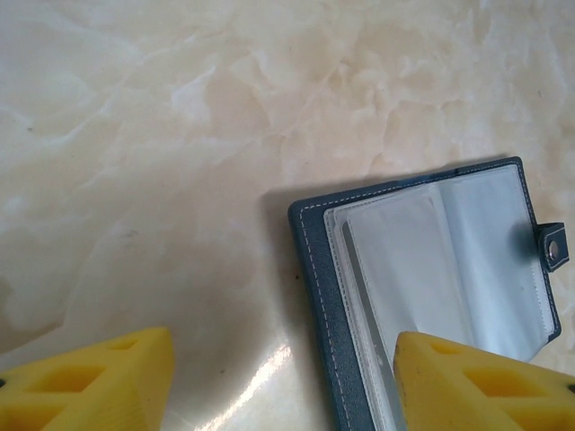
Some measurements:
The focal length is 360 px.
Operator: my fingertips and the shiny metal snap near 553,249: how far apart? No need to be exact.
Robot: 0.17 m
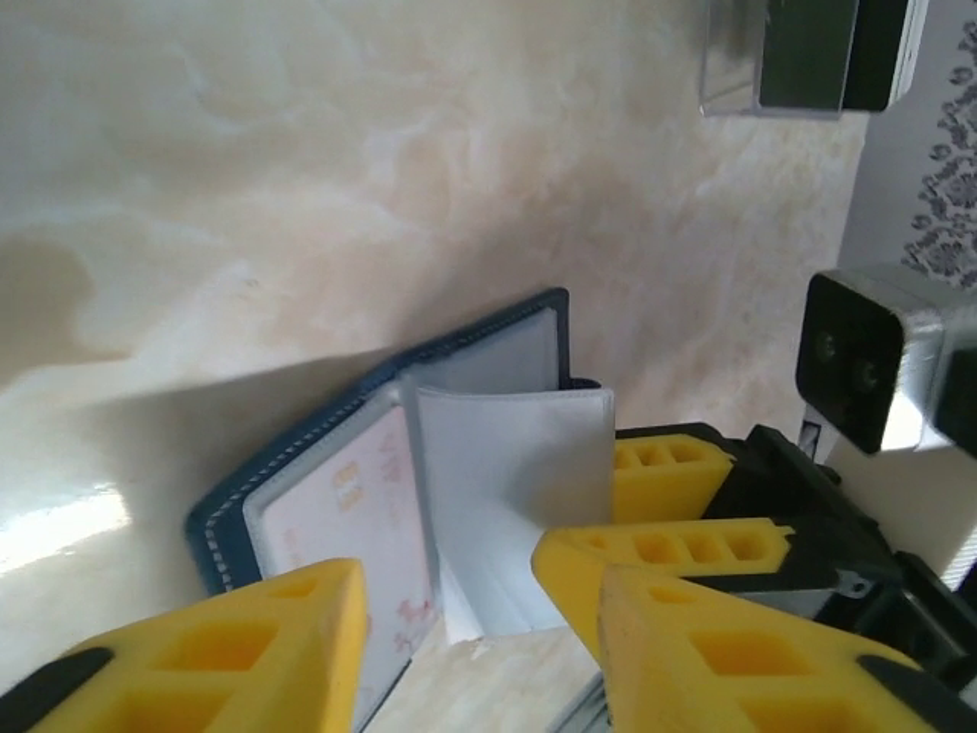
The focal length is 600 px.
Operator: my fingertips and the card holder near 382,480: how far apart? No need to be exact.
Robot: 0.08 m
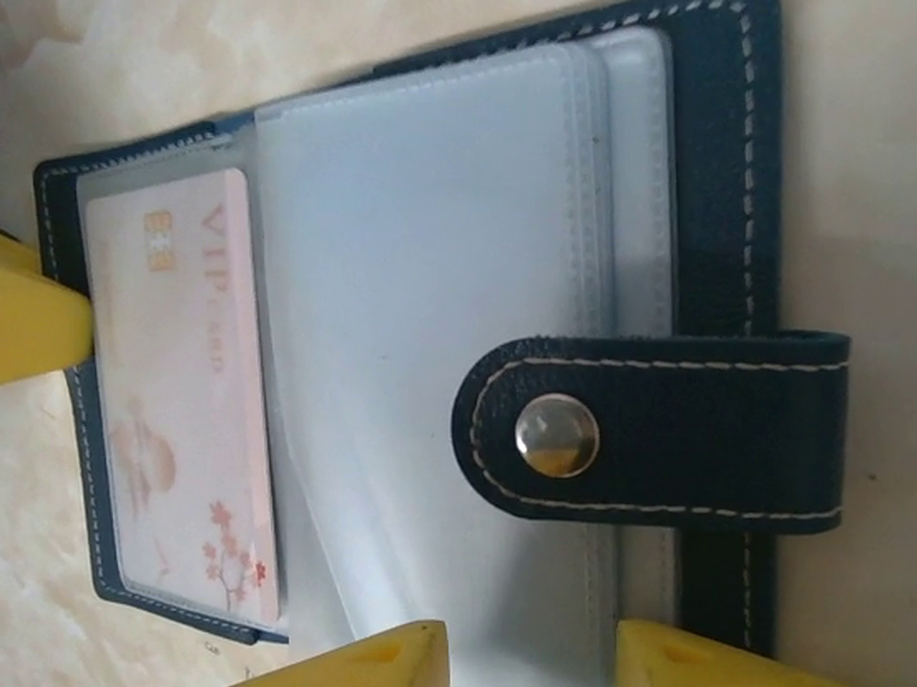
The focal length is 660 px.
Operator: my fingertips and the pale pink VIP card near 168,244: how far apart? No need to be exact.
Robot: 0.10 m
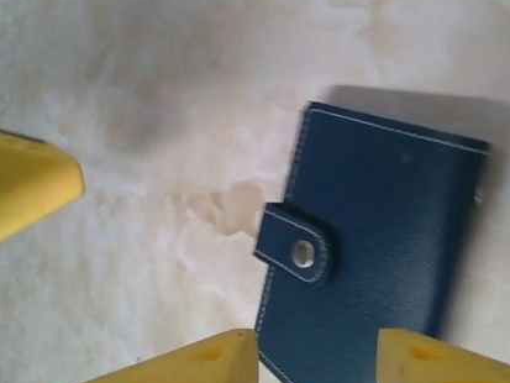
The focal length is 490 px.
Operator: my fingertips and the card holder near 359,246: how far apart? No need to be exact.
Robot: 0.07 m
